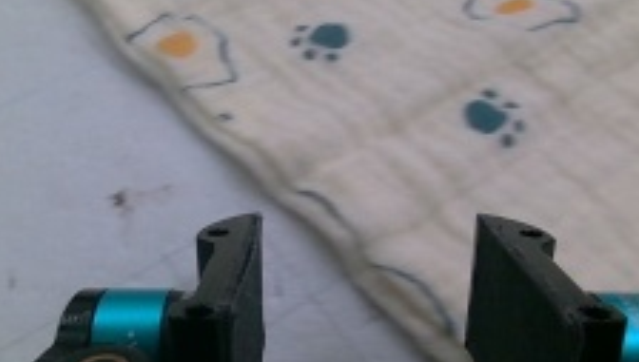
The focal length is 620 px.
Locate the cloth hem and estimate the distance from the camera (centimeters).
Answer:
(332, 215), 12.9 centimeters

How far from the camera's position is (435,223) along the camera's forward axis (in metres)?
0.130

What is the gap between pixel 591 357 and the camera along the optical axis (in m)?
0.067

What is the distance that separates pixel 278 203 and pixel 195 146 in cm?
2.3

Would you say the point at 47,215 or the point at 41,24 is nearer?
the point at 47,215

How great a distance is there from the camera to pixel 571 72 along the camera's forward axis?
0.532 ft

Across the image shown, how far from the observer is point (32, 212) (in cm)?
12.2

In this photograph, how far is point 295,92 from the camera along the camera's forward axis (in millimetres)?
149

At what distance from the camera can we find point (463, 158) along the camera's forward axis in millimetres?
141

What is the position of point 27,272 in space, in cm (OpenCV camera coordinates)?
(-5.5, 1.7, 11.4)

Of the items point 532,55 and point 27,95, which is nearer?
point 27,95

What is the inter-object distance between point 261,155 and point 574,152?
0.073 metres

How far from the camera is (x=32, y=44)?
0.151 metres

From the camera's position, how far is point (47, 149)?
132 mm

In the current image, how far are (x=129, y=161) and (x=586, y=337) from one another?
98mm

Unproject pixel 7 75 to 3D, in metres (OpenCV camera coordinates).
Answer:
(-0.073, -0.024, 0.144)

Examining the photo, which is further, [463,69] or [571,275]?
[463,69]

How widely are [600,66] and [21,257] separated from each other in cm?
14.6
